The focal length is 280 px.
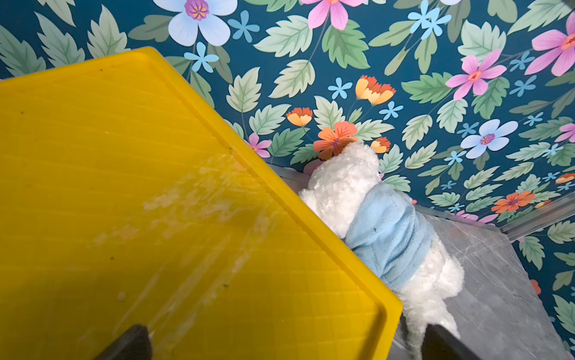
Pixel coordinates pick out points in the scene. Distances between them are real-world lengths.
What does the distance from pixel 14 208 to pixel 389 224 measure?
0.368 meters

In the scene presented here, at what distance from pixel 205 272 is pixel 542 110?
0.565 meters

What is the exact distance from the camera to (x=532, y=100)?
425mm

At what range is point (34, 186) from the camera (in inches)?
4.14

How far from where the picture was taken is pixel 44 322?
8.7 cm

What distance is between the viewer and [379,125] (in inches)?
17.59

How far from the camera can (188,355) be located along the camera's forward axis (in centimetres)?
9.9

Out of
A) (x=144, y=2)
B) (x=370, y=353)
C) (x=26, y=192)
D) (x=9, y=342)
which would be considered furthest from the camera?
(x=144, y=2)

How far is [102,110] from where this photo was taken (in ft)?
0.433

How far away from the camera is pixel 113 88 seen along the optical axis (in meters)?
0.141

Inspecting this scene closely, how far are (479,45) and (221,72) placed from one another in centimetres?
33.0

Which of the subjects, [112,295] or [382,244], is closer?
[112,295]

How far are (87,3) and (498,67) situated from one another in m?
0.501

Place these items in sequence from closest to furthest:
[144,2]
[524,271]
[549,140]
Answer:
[144,2]
[549,140]
[524,271]

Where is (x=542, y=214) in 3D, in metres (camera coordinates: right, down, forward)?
(0.621, 0.077, 0.675)

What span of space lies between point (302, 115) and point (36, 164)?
0.345 meters

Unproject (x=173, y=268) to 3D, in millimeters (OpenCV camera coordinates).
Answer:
(-44, 32, 111)

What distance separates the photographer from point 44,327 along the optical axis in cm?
8.6

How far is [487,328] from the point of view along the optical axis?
1.668ft

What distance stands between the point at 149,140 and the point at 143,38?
25.0 cm

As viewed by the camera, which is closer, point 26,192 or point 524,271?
point 26,192

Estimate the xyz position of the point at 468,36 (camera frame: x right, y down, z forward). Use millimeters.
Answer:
(226, -167, 347)

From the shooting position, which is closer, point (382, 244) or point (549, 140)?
point (382, 244)
